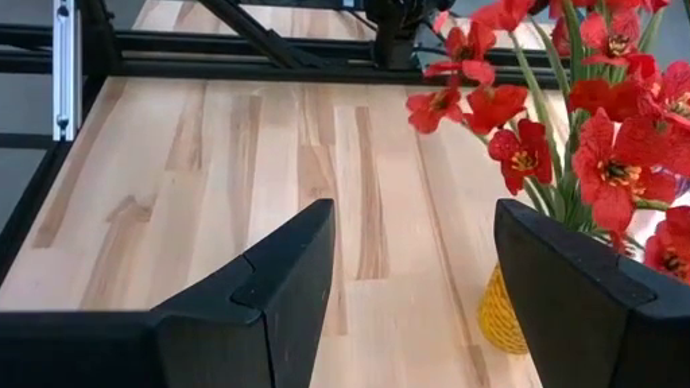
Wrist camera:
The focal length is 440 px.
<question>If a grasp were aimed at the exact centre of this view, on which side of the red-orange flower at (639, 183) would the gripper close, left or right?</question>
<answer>left</answer>
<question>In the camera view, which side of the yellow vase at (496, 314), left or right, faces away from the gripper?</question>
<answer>right</answer>
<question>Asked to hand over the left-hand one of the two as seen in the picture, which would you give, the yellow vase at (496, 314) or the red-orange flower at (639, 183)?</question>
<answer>the yellow vase</answer>
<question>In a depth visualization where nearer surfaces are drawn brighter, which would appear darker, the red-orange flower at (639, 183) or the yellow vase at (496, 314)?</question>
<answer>the yellow vase</answer>
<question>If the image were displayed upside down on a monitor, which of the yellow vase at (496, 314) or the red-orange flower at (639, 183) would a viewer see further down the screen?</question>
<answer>the red-orange flower</answer>
